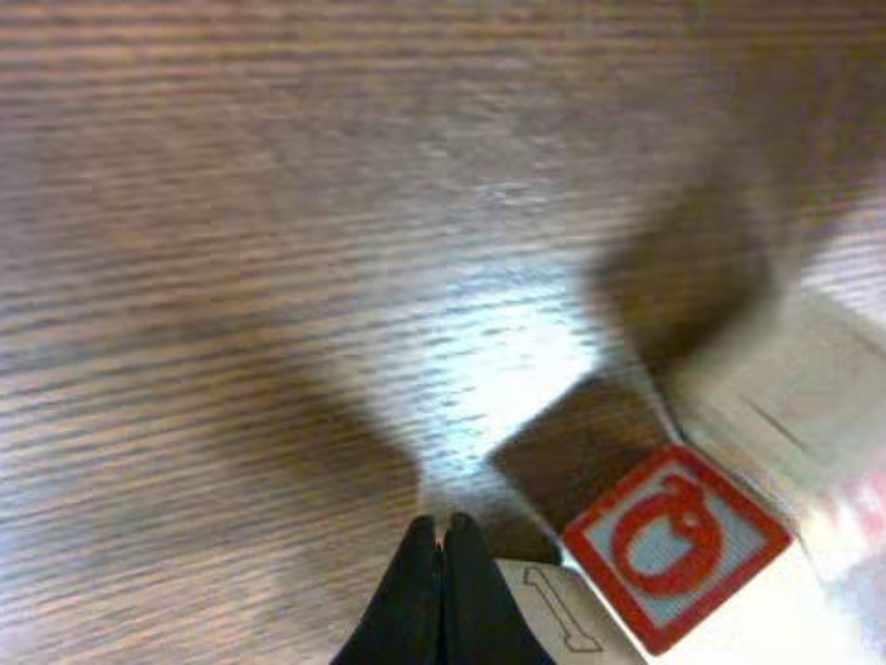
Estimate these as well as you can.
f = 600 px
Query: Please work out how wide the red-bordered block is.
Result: 2.9 cm
